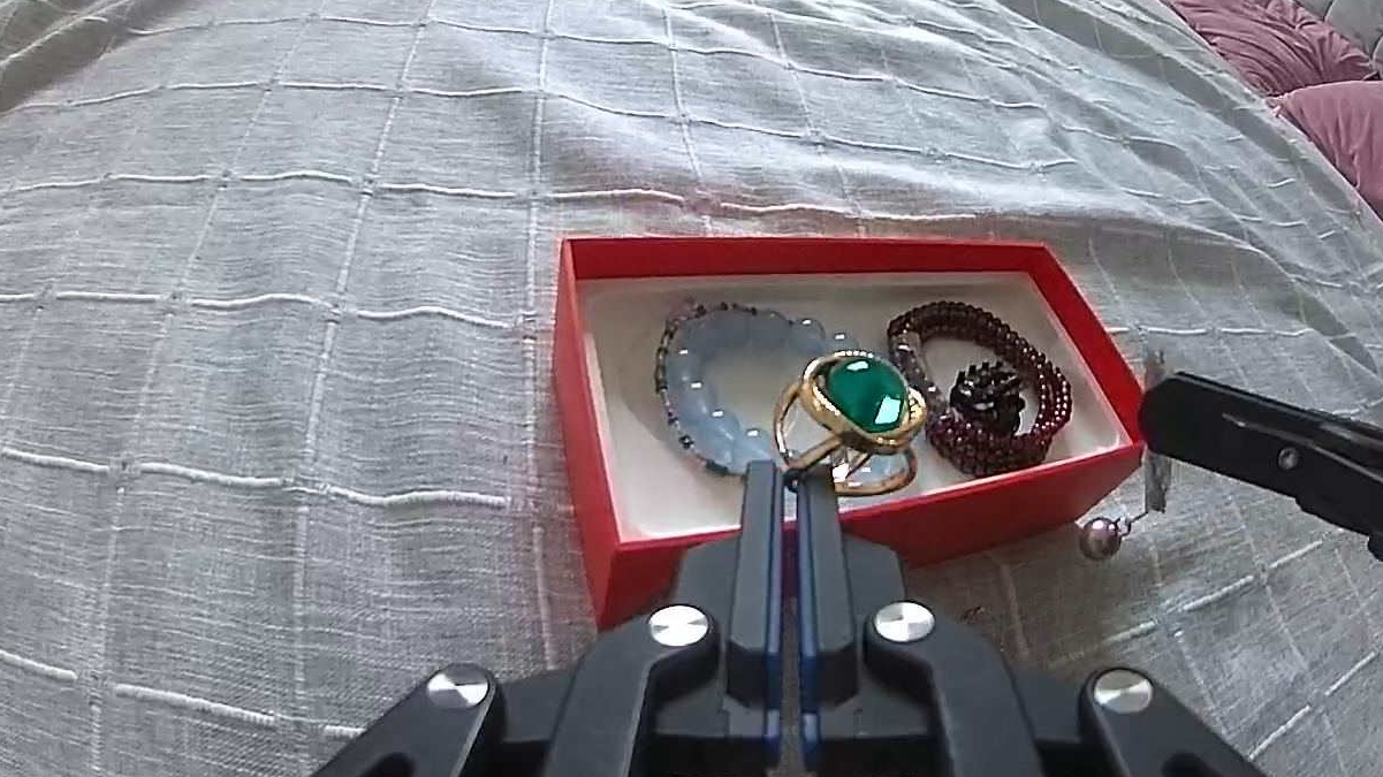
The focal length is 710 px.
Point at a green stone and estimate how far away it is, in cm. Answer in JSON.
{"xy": [864, 386], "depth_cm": 13.7}
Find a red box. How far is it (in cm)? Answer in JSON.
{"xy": [966, 516], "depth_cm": 18.2}
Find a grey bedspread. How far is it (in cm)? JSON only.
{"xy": [250, 157], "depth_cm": 23.8}
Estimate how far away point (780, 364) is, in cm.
20.2
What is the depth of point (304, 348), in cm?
19.3
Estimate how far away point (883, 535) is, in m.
0.170
